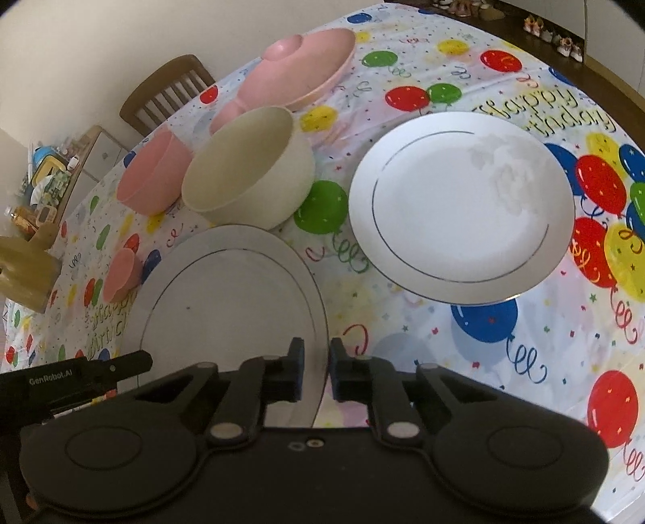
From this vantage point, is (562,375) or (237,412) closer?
(237,412)

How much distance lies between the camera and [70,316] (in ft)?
1.267

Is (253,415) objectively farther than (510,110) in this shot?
No

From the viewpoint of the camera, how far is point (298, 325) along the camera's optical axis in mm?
165

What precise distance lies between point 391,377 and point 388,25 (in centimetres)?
47.4

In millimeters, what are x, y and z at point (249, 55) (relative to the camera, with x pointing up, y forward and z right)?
(875, 943, -270)

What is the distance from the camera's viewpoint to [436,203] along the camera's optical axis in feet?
0.624

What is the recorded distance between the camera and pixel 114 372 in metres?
0.172

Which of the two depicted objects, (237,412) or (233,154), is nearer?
(237,412)

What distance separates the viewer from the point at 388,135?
0.708 feet

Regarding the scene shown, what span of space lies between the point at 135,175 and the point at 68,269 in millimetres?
313

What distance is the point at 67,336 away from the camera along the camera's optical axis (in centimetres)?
37.1

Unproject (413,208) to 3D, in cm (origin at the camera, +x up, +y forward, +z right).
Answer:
(4.6, 19.7, 6.7)

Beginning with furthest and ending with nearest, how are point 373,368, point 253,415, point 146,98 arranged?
point 146,98
point 373,368
point 253,415

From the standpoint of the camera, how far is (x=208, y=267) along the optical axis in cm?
20.9

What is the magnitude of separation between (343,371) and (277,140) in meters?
0.210

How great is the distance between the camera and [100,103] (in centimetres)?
86.1

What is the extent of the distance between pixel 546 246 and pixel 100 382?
0.994 feet

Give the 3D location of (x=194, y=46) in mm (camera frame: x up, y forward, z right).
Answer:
(880, 834, -471)

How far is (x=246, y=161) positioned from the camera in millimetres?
261

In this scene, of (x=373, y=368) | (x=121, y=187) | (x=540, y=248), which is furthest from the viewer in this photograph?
(x=121, y=187)

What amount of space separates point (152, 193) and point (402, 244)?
0.283m

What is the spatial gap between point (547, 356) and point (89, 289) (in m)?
0.553
